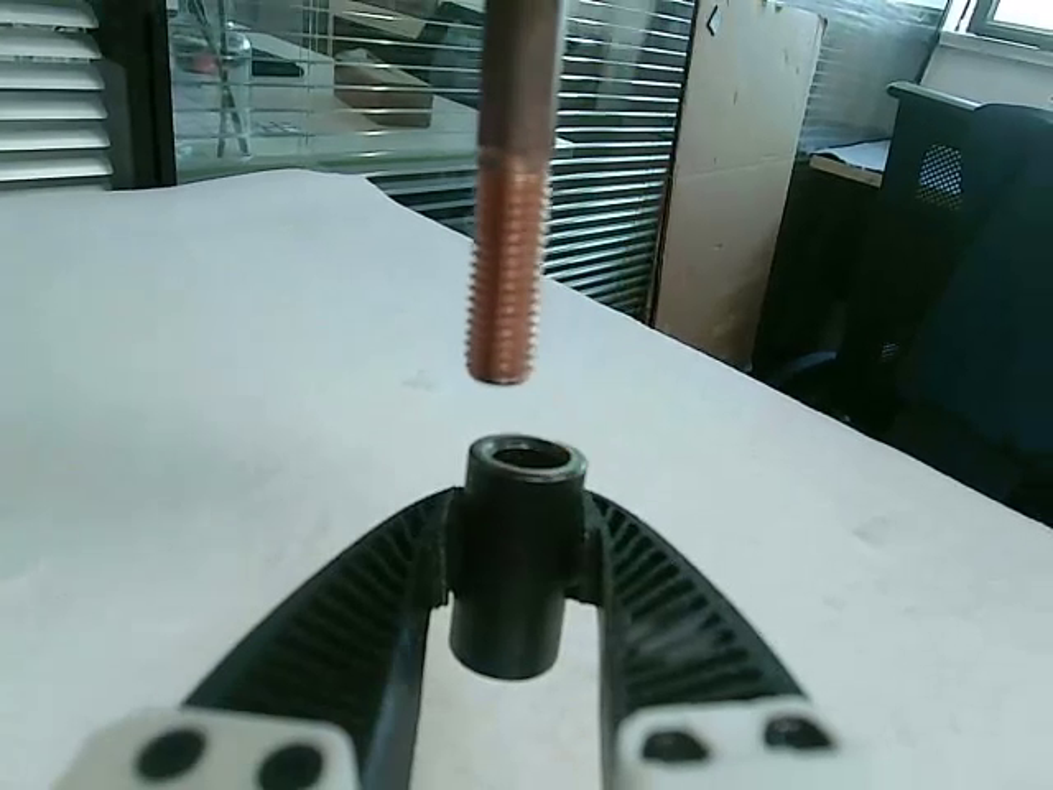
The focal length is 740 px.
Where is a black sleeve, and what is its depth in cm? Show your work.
Position in the image: (519, 543)
Opposite edges: (504, 678), (526, 436)
Apparent span = √((526 − 504)² + (678 − 436)²) = 243 px
Real span ≈ 4.3 cm
Distance from the camera = focal length × real span ÷ apparent span = 740 × 4.3 ÷ 243 = 13.1 cm
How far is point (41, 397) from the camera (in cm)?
35.6
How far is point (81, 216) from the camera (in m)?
0.557
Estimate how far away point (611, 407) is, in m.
0.450
